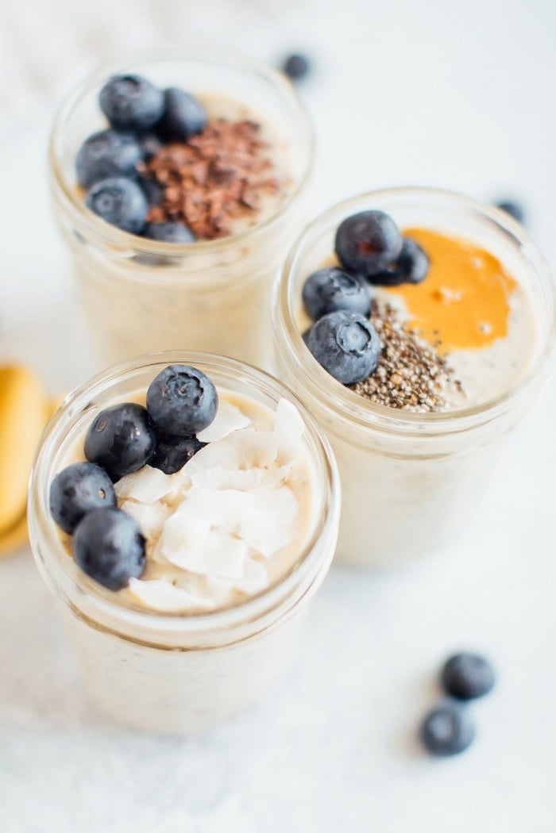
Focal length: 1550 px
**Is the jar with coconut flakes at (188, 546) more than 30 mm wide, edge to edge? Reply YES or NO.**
YES

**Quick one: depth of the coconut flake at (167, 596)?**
Close to 356 mm.

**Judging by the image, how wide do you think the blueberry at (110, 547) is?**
That'd be about 16 mm.

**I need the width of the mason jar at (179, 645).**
I'd say 69 mm.

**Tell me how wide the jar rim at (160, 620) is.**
About 74 mm, judging by the image.

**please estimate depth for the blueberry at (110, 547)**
Around 352 mm.

